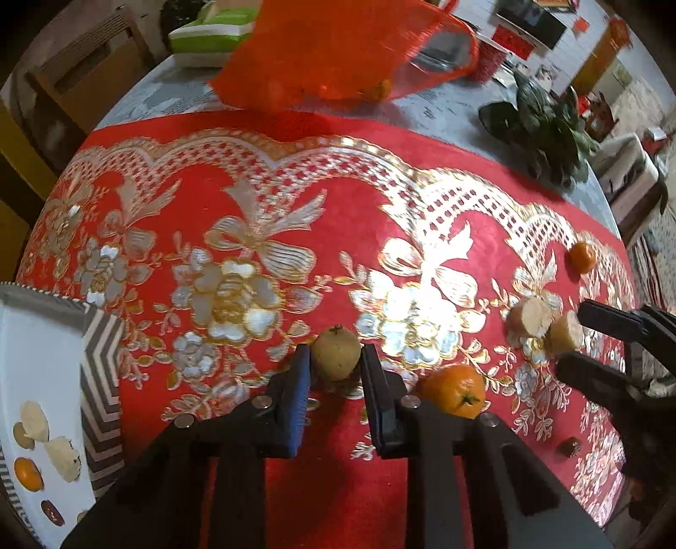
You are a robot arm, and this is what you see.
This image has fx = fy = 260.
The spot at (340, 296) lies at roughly 143 mm from the camera.
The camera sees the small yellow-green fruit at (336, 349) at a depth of 111 mm.
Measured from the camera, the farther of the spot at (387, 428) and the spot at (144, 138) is the spot at (144, 138).
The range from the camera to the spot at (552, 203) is 206 mm.
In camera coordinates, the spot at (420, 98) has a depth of 239 mm.
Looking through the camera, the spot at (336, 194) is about 164 mm away.
